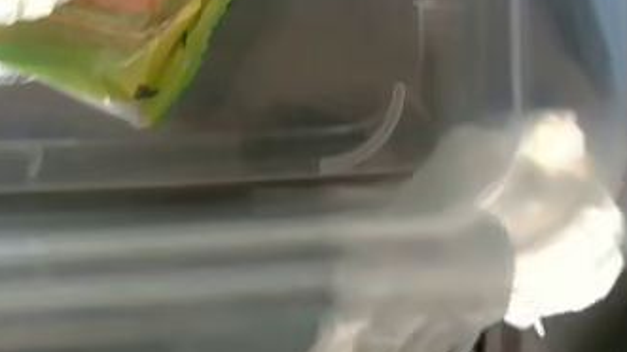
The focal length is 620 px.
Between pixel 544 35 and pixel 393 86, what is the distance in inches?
1.79

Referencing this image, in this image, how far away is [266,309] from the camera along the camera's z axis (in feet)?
0.578

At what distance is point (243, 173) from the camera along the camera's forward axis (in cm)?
17.3

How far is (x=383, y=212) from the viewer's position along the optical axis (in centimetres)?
17.2

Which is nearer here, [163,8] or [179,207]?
[163,8]

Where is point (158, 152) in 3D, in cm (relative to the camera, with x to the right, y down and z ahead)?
(-4.0, -0.6, 17.3)

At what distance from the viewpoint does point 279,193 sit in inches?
6.81

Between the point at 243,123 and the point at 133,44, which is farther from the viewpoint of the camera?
the point at 243,123

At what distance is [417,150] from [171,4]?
0.248ft

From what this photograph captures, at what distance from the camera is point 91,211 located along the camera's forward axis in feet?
0.571

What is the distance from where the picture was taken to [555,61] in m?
0.165

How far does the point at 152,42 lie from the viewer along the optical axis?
0.432 feet

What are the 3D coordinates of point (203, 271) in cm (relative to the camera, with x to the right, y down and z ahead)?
(-2.9, 2.6, 17.6)

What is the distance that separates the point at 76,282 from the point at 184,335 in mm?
31

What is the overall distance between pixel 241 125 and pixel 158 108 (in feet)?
0.144

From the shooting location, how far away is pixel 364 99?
17.1 centimetres
